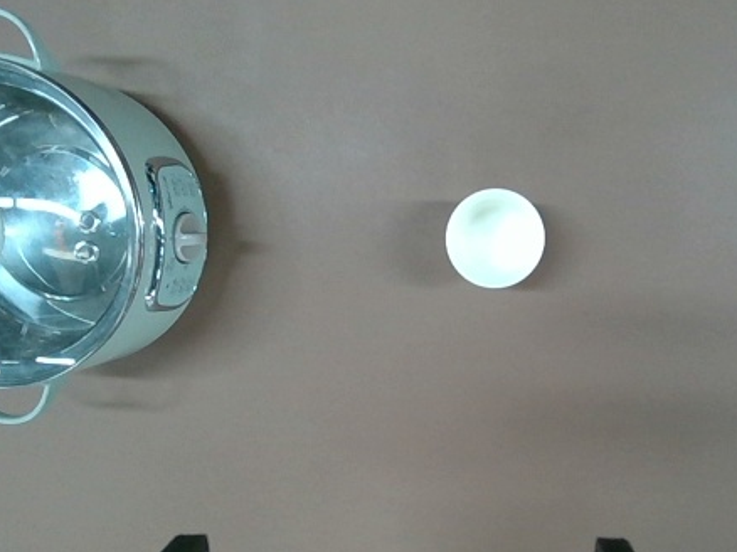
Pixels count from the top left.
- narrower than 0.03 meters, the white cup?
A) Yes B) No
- B) No
